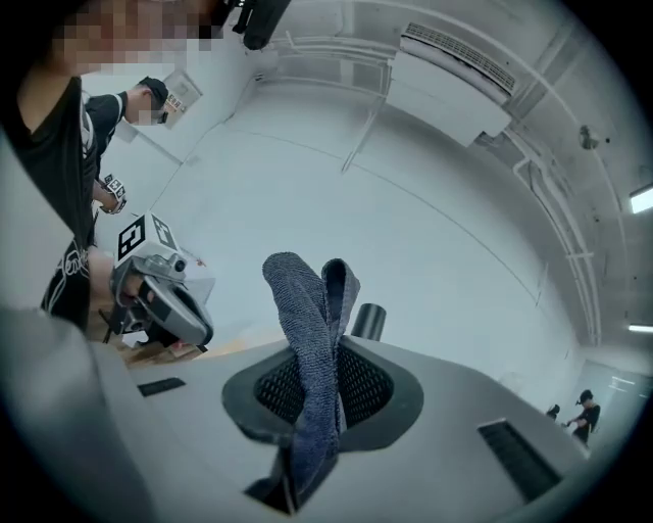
Input: Camera distance of the cloth located at (x=312, y=305), in cm? Answer in a sentence.
Output: That's 9.1 cm.
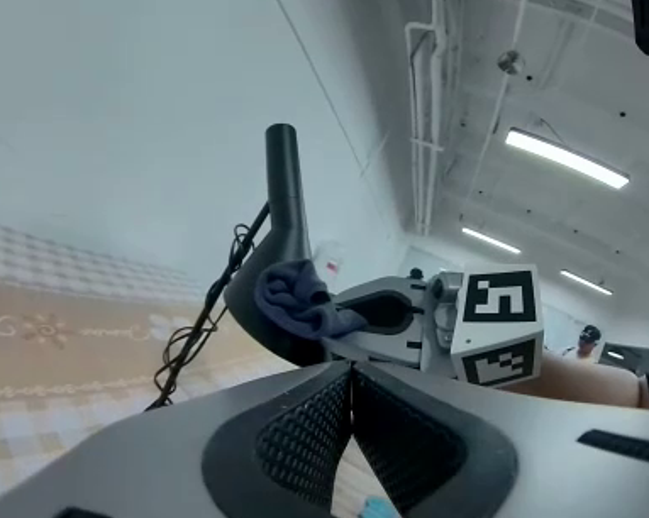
Input: Camera distance of the lamp located at (x=283, y=197), in cm? Answer in a sentence.
Output: That's 31.2 cm.
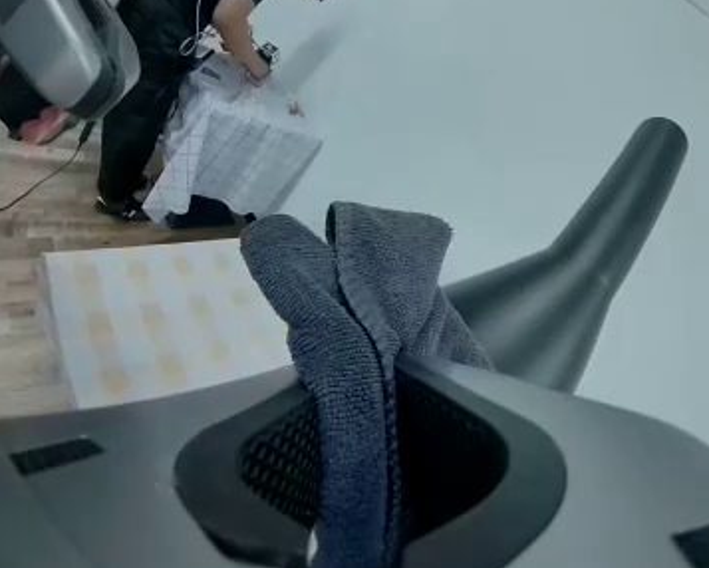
Input: Camera distance of the cloth located at (x=356, y=342), in cm? Answer in a sentence.
Output: That's 8.9 cm.
